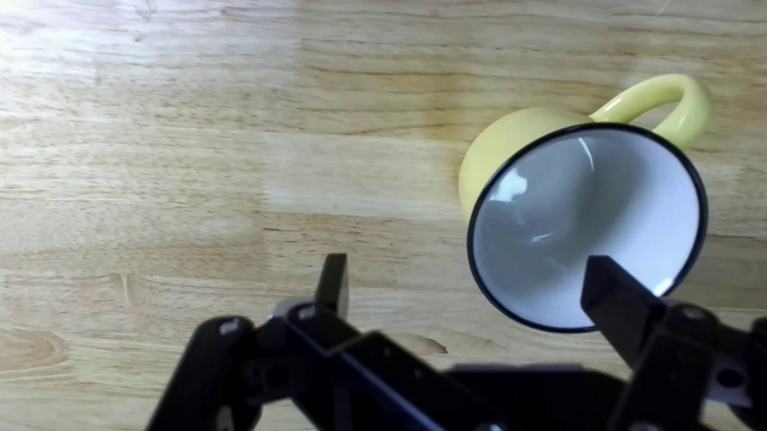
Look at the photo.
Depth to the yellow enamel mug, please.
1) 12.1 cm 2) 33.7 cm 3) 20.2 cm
3)
